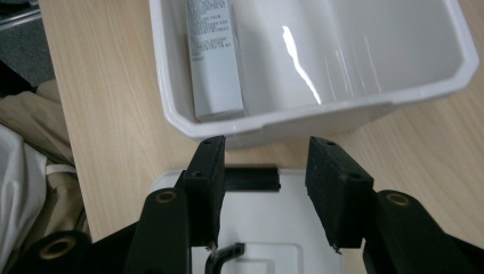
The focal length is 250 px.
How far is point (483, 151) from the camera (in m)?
0.252
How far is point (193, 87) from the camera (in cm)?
18.3
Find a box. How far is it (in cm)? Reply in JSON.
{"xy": [214, 63], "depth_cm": 18.4}
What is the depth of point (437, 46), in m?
0.155
